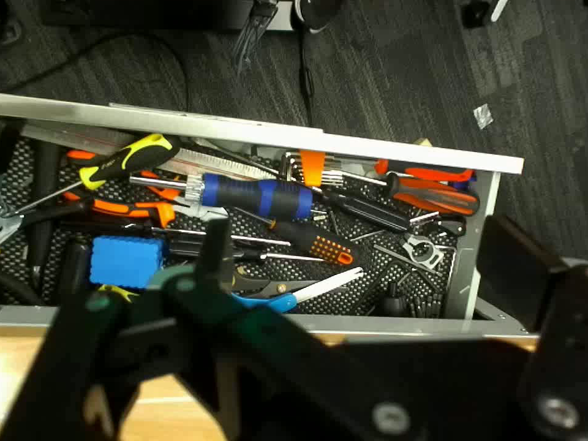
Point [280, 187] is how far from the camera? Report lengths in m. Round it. 0.50 m
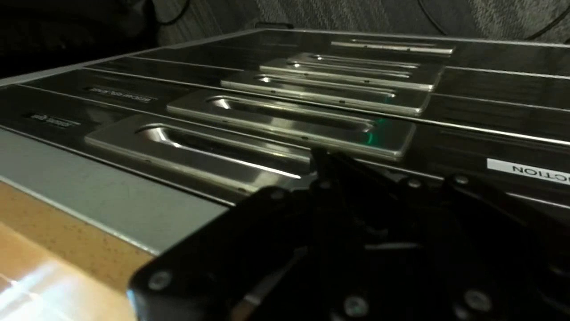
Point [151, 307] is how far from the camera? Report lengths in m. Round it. 0.07 m
